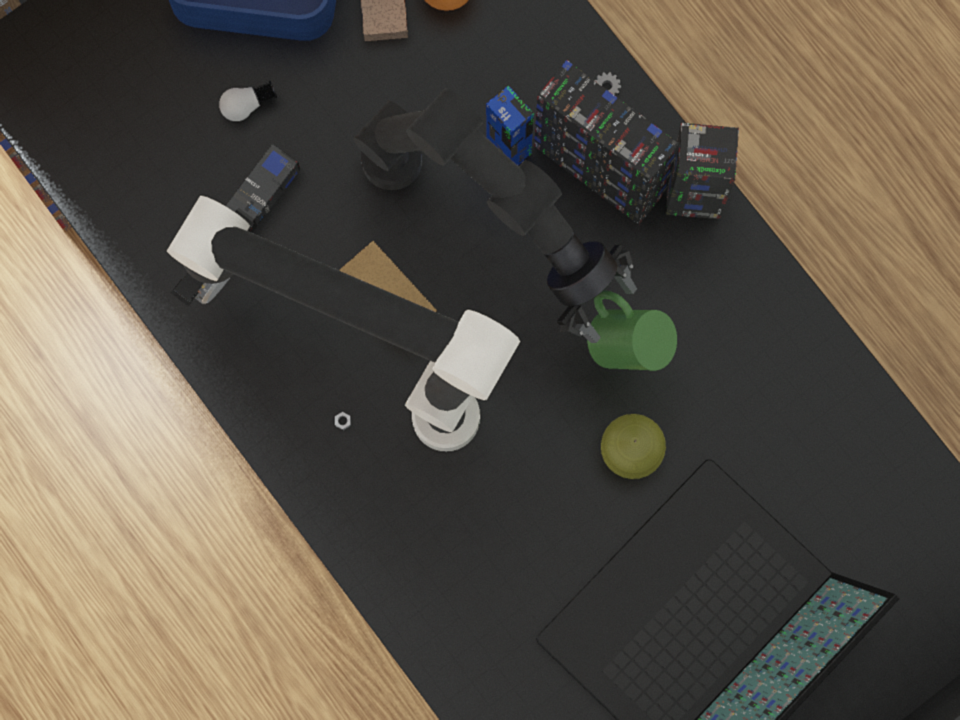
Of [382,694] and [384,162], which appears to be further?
[382,694]

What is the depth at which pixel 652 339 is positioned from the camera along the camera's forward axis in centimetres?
282.0

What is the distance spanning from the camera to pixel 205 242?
8.508ft

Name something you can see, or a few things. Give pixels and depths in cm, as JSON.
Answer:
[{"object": "box", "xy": [510, 125], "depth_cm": 289.0}]

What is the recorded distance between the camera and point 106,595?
3.897 m

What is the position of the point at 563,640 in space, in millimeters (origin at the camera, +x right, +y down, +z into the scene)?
(105, 354, 2940)

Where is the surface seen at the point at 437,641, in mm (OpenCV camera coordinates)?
(-54, 357, 2953)

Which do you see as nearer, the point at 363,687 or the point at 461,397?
the point at 461,397

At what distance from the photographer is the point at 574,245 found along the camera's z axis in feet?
9.074

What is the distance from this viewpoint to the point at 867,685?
115.75 inches

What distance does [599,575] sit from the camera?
2956 millimetres

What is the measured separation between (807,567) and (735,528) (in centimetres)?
10.3

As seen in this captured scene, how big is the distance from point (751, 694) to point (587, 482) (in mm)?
348

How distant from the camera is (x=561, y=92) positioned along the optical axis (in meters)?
2.860

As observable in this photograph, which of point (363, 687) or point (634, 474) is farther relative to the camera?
point (363, 687)

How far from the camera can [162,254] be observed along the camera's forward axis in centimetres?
305.0

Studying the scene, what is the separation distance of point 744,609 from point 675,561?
10.5cm

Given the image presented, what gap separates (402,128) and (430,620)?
0.633m
